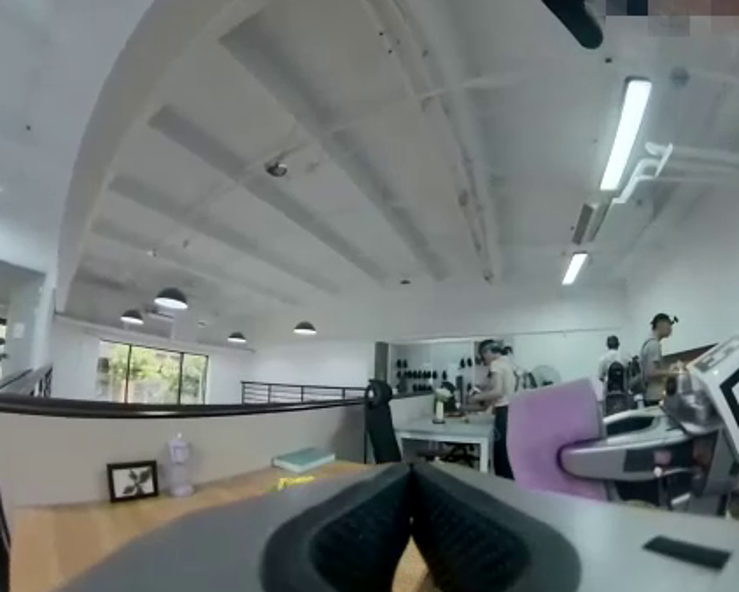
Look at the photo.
Measured from the camera, point x=354, y=414 is 1.62 m away.
The segment joining point x=246, y=232 and point x=545, y=314 has a length of 6.01 m.
Between point x=342, y=177 and point x=265, y=265, the one lying at greater depth is point x=265, y=265.
In this photo, of point x=417, y=156 and point x=246, y=232, the more distant one is point x=246, y=232.
Straight-line distance, point x=342, y=177 to point x=410, y=167: 0.88 m.
Along the camera's viewing axis, point x=545, y=314 is 4.79 m out.
The estimated depth of point x=410, y=167 from the camera is 3.11 m.
